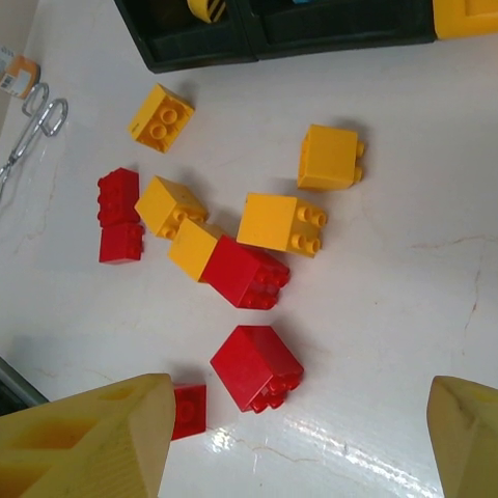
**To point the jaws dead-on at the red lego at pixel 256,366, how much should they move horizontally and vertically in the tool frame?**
1.0 inches left, then 3.5 inches down.

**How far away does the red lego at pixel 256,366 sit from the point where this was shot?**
Around 9.0 inches.

